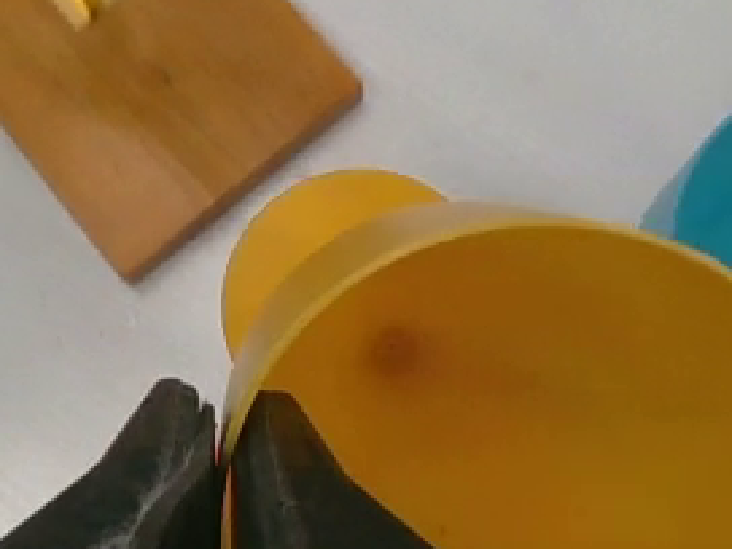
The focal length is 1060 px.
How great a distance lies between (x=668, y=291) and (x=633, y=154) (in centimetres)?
28.7

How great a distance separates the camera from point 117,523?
0.089m

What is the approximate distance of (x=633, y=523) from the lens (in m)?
0.162

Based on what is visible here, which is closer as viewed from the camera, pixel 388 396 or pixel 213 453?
pixel 213 453

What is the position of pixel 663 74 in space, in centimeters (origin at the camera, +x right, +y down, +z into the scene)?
(11.5, -7.9, 43.0)

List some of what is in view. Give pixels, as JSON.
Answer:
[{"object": "yellow wine glass", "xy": [571, 418]}]

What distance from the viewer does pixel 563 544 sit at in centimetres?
16.7

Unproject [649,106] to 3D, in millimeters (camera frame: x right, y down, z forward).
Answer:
(110, -66, 428)

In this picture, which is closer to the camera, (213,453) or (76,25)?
(213,453)

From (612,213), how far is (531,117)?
4.9 cm

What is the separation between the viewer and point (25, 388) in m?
0.413

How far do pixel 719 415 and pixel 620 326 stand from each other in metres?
0.018

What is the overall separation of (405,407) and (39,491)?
10.80 inches

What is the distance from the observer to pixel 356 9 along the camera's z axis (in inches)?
17.21

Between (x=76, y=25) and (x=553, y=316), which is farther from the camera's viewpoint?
(x=76, y=25)

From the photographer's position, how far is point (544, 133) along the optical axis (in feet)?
1.401

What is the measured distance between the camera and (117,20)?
0.417 m

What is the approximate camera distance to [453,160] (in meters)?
0.426
